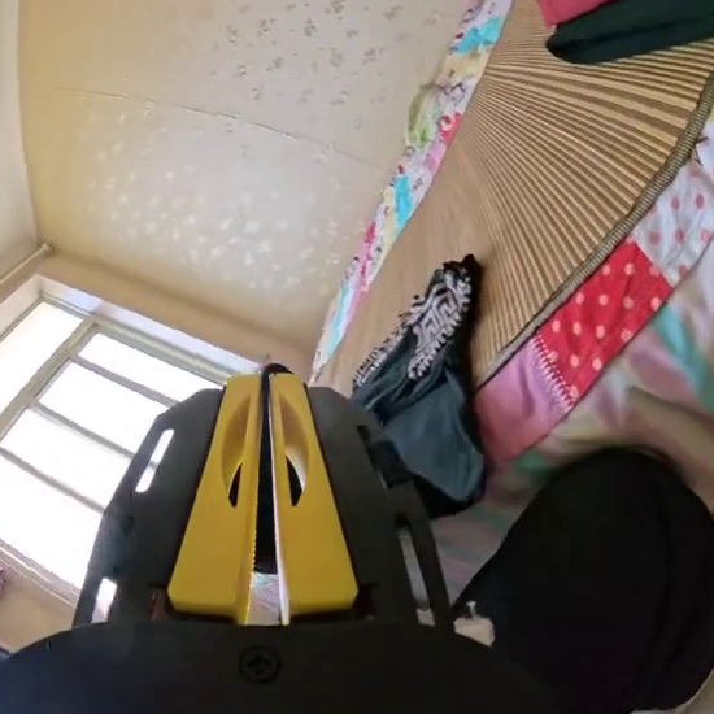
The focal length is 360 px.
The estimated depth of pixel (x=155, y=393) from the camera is 2.23 meters.
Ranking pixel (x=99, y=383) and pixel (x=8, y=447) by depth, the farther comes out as pixel (x=99, y=383).
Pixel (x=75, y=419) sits 1.87 meters from the camera.
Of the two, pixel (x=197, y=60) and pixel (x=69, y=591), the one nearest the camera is pixel (x=69, y=591).
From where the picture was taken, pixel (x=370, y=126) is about 1.66 meters away.
